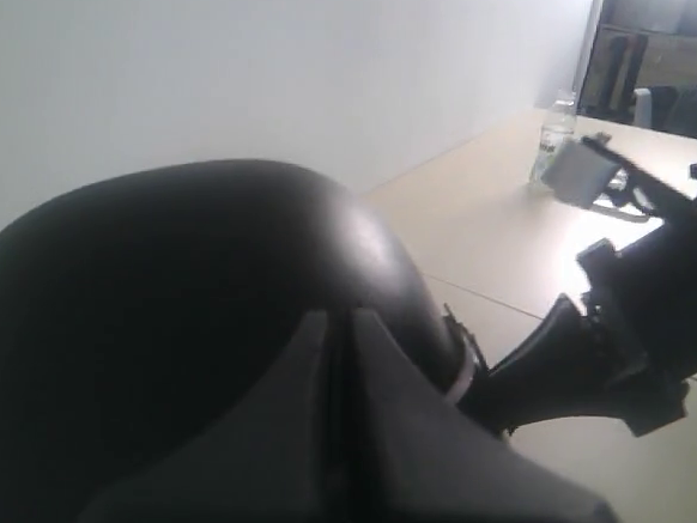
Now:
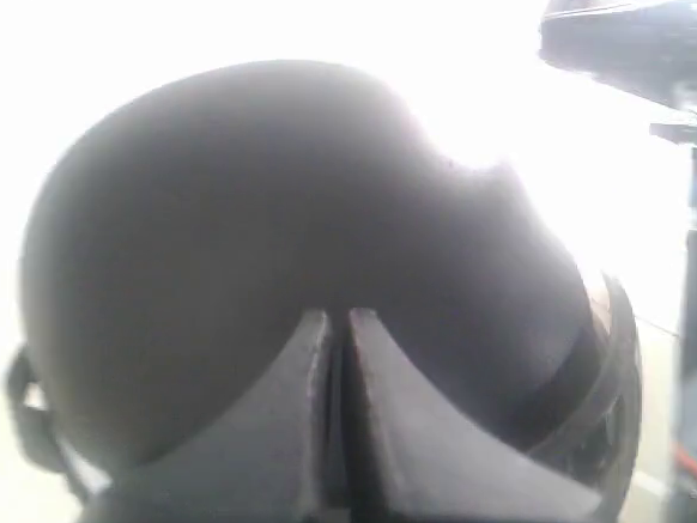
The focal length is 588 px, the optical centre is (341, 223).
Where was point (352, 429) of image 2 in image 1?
on the gripper
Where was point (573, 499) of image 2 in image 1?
on the gripper
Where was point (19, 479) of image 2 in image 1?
out of view
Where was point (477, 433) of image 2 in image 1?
on the gripper
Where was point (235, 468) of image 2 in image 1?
on the gripper
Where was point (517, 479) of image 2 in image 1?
on the gripper
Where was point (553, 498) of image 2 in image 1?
on the gripper
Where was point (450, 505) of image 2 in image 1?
on the gripper
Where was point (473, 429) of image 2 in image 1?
on the gripper
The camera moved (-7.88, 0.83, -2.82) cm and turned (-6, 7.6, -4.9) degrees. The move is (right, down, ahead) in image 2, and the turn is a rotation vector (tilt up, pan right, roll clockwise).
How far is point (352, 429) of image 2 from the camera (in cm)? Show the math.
Same point in image 1: it moves with the camera, so can't triangulate
Estimated depth ≈ 9.8 cm
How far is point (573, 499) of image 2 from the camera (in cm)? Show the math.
Same point in image 1: it moves with the camera, so can't triangulate
Estimated depth ≈ 5.5 cm
